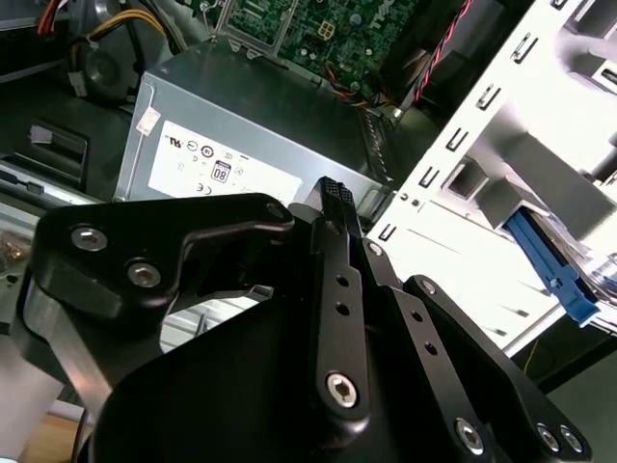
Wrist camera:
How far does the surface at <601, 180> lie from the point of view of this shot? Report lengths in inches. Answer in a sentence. The surface at <601, 180> is at a depth of 14.1 in.
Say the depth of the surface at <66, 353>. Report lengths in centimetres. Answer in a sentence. From the viewpoint of this photo, the surface at <66, 353> is 7.0 cm away.
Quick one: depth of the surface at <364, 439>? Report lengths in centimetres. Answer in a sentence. The depth of the surface at <364, 439> is 6.5 cm.
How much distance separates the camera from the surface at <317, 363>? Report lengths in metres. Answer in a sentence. The surface at <317, 363> sits 0.066 m from the camera.
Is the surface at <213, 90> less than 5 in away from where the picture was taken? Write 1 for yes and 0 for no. 0
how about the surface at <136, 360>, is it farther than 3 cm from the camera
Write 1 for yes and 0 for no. 1
